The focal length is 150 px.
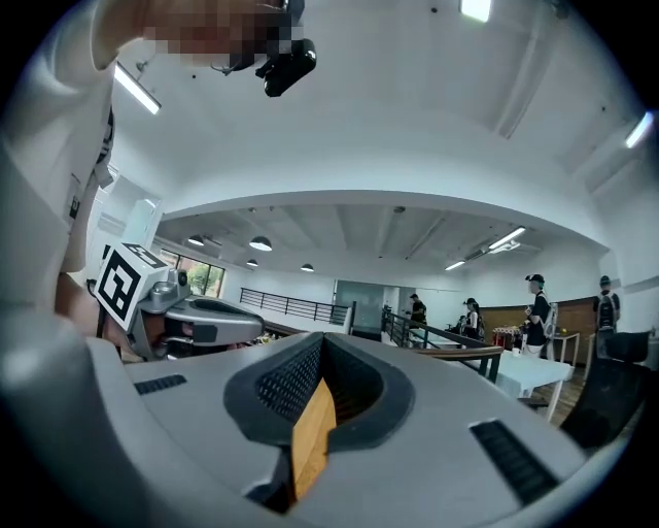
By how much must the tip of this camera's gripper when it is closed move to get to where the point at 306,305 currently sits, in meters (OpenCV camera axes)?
(-0.867, 2.175, 7.063)

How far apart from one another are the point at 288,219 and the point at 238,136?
3084 mm

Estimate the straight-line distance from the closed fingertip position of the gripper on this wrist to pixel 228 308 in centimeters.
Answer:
13.6

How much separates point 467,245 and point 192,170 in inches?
308.73

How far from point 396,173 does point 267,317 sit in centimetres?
785.3

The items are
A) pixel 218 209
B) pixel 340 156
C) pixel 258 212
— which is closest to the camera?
pixel 340 156

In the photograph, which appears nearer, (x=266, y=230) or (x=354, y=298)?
(x=266, y=230)

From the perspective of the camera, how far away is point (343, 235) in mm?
5722

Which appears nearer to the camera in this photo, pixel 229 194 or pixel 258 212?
pixel 229 194

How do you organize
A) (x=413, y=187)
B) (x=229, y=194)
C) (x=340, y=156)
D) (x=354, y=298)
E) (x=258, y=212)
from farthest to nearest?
(x=354, y=298) > (x=258, y=212) > (x=229, y=194) > (x=340, y=156) > (x=413, y=187)

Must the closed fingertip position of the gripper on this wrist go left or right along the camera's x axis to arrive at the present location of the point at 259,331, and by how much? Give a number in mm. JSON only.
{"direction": "left", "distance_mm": 67}

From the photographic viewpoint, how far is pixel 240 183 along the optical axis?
1664 millimetres

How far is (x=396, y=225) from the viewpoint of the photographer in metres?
4.335

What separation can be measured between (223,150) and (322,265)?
5956mm

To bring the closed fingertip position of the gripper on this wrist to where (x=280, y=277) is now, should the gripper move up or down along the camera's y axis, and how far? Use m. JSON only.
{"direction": "down", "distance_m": 0.908}

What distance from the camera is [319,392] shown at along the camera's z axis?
0.694 metres

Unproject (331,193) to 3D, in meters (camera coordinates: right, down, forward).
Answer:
(0.057, -0.592, 1.343)

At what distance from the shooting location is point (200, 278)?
247.19 inches

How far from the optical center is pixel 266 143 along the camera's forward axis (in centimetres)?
177.5

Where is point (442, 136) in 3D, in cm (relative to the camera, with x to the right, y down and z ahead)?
(132.2, -137.5, 122.4)

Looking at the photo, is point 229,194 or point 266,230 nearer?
point 229,194

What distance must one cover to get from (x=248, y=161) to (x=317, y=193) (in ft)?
4.060

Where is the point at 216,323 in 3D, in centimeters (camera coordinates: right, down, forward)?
(-11.1, 6.7, 13.5)

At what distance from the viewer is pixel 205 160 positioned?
7.163ft

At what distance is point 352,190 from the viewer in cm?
126.3

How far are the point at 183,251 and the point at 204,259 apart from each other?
1.014 metres

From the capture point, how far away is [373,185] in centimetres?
122.8
